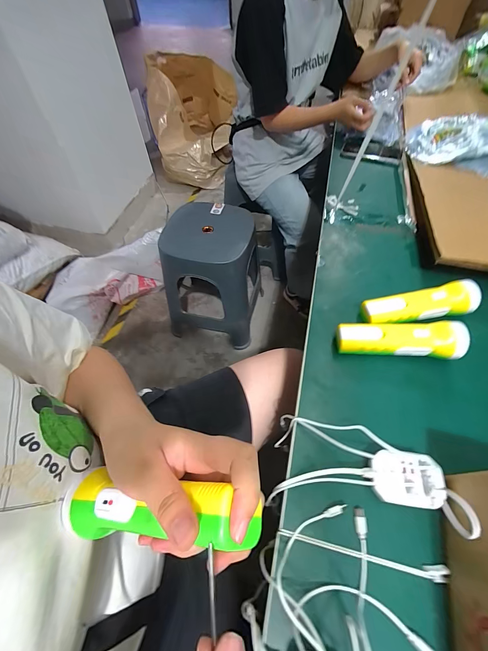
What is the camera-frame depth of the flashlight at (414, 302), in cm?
43.2
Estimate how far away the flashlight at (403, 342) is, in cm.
40.4
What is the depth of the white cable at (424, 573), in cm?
29.1
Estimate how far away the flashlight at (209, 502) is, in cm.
19.9
